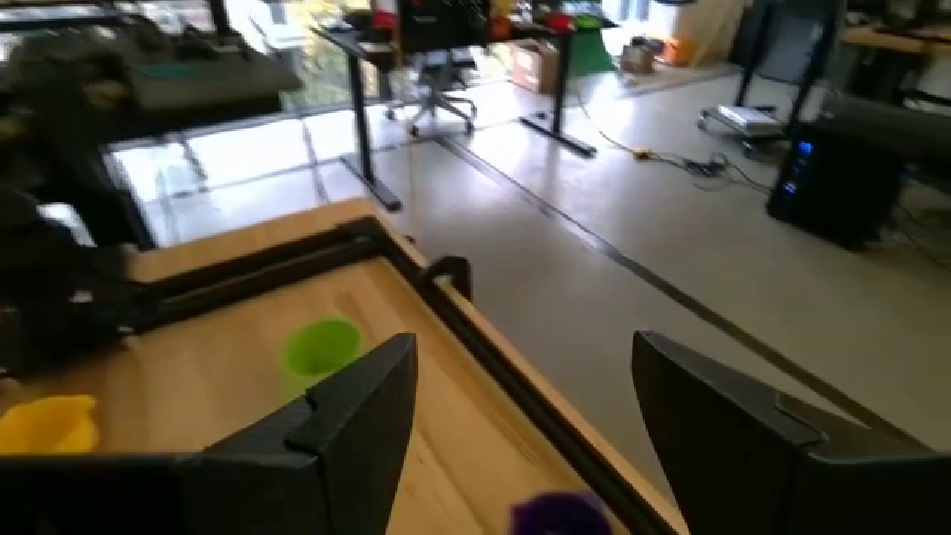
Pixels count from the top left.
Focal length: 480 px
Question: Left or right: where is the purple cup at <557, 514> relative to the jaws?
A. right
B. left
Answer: A

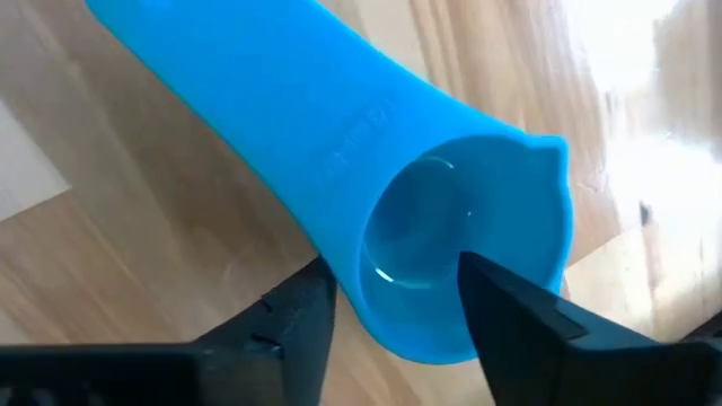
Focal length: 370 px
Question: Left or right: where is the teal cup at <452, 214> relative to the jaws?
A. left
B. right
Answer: B

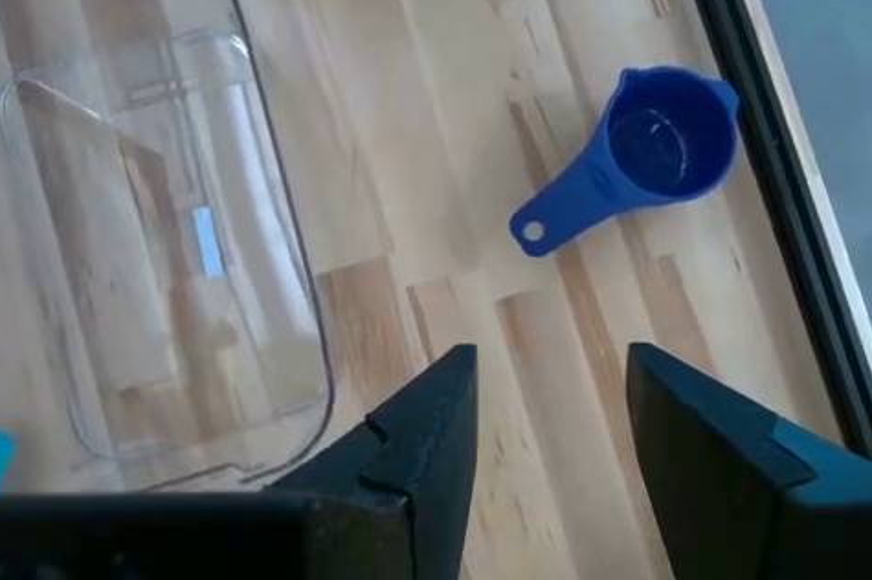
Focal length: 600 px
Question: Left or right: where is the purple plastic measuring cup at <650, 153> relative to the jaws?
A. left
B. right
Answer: B

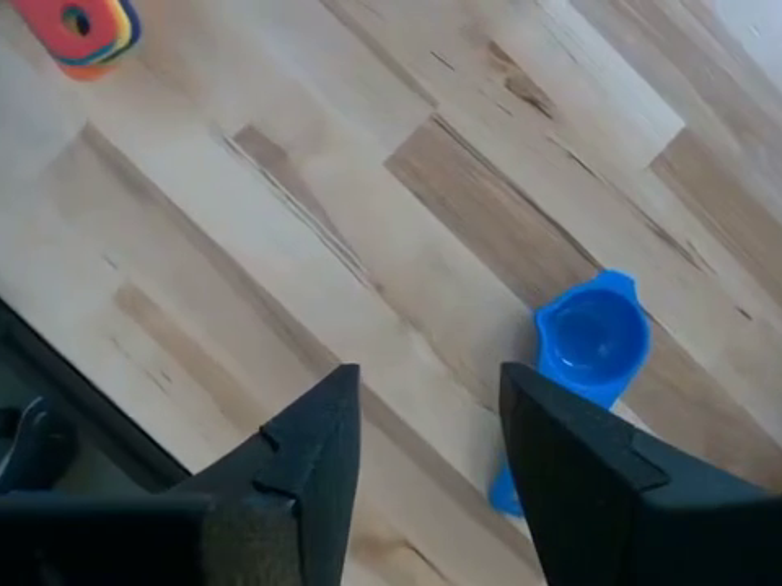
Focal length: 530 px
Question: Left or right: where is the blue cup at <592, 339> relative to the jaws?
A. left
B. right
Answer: B

